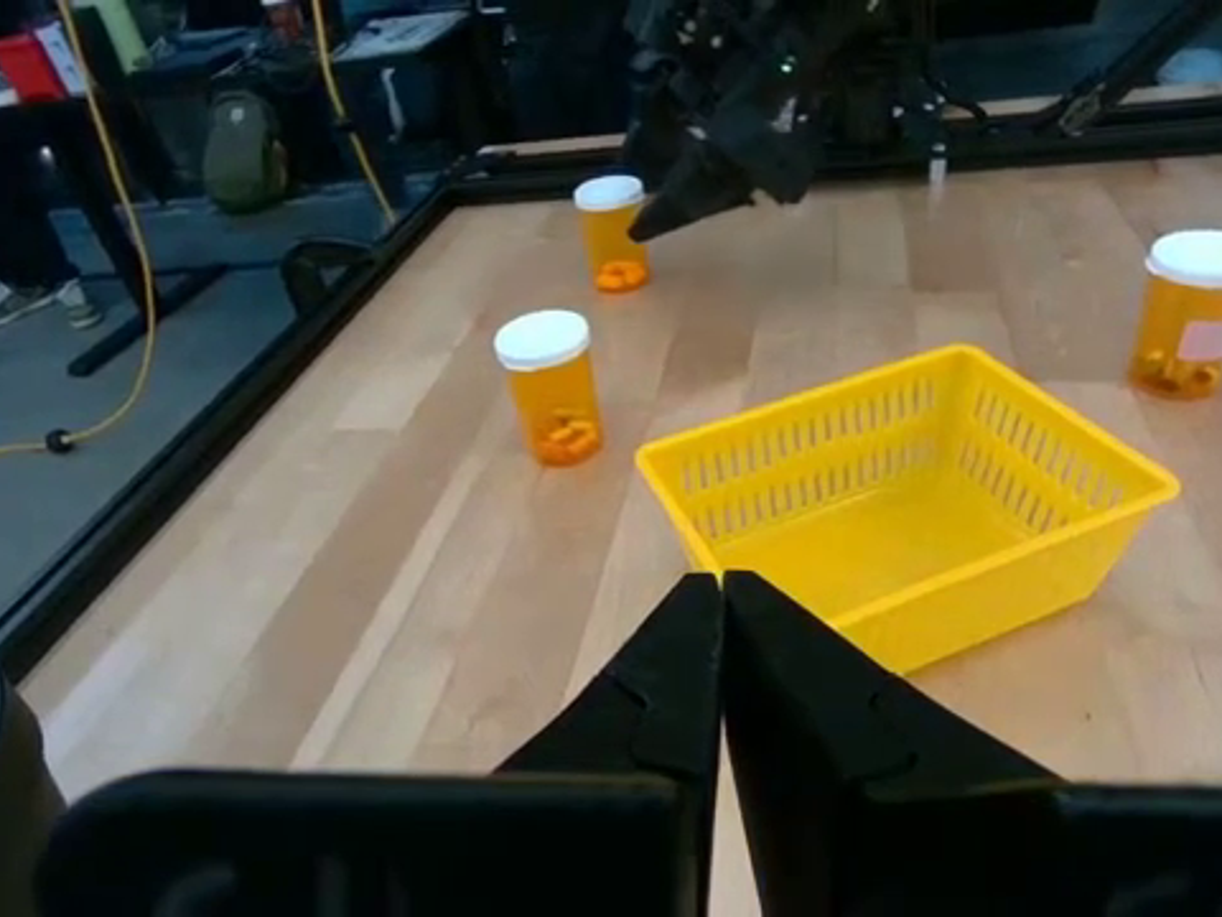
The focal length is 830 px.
Operator: From the camera's view, the pill bottle at (543, 342) is on which side of the white cap at (1210, 258): left or right?
Robot: left
Operator: Which vertical edge of the picture, right or left, is furthest from the white cap at (1210, 258)?
Robot: left
